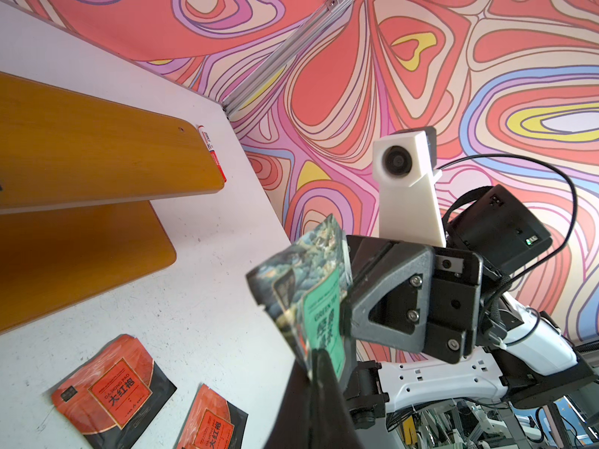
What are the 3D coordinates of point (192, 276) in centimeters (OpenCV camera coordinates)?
(-16.7, 7.7, 40.4)

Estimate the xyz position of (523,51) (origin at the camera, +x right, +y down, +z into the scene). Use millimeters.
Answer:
(506, -366, 537)

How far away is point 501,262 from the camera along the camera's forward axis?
0.706ft

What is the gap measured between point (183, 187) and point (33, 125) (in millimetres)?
112

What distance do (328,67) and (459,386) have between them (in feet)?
2.483

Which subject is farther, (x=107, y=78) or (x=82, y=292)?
(x=107, y=78)

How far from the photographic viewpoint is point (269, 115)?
0.798m

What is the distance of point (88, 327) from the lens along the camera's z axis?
27.3 centimetres

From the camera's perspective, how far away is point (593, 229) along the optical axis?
1.716 feet

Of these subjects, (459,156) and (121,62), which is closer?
(121,62)

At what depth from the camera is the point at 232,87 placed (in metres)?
0.779

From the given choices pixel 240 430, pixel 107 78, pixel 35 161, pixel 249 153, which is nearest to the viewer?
pixel 35 161

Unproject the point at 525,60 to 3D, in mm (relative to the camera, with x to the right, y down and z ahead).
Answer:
(510, -346, 538)

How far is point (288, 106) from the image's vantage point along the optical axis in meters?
0.770

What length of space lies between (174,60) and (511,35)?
782 millimetres

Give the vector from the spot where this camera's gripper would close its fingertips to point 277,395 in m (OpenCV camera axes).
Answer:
(-0.040, 0.224, 0.338)

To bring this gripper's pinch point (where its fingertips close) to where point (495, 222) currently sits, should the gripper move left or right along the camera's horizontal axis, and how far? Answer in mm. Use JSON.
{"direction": "right", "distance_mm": 168}

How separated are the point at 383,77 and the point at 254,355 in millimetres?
688

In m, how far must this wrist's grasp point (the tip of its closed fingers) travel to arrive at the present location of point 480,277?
0.134

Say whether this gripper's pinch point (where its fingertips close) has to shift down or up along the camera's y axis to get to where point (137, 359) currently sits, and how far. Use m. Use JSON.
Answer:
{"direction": "down", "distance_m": 0.091}

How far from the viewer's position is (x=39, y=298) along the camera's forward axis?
24.6 cm

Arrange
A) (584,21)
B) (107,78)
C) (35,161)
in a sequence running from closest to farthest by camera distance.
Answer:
(35,161) < (107,78) < (584,21)

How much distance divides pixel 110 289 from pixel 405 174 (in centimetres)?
33.2

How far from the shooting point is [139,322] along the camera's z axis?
31.4 cm

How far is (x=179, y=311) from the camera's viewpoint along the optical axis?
36.2 centimetres

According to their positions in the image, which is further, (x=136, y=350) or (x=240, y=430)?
(x=240, y=430)

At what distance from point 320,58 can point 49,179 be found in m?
0.728
